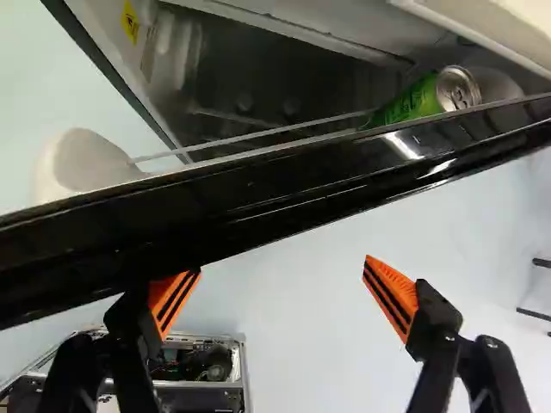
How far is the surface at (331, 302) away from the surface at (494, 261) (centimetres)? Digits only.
105.9

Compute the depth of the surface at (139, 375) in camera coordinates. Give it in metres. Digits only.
0.086

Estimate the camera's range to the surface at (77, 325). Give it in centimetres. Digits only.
69.6

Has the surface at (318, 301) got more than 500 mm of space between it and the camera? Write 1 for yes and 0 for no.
1

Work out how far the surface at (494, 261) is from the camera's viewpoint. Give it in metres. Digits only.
1.187

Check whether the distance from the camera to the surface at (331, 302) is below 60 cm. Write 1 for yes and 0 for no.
0

